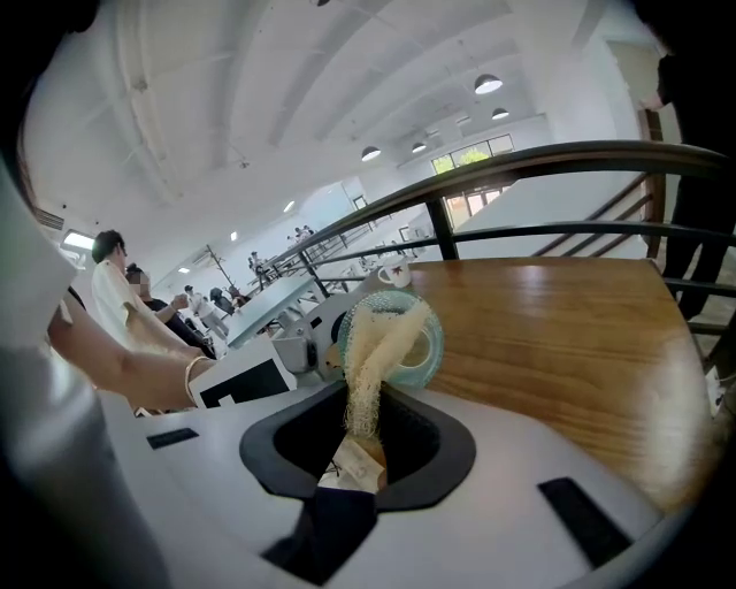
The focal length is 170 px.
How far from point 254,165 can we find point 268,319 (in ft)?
11.015

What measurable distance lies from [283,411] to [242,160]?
4071 mm

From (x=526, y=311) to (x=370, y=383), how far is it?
37.5 centimetres

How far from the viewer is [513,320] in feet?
0.919

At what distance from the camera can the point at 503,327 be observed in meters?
0.283

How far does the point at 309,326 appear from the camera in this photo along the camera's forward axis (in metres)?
0.153

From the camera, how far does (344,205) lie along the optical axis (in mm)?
4212

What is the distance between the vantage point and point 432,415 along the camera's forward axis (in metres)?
0.062

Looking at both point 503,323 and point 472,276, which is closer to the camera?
point 503,323

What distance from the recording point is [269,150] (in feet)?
8.295

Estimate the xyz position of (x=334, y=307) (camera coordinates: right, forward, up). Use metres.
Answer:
(-0.029, 0.166, -0.013)

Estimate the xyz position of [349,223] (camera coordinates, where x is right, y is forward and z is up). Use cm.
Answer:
(-8.0, 88.1, 37.7)

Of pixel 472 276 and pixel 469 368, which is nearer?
pixel 469 368

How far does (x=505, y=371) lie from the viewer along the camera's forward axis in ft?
0.720

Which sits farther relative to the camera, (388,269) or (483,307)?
(388,269)

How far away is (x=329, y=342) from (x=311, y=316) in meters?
0.029

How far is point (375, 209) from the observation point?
71.8cm
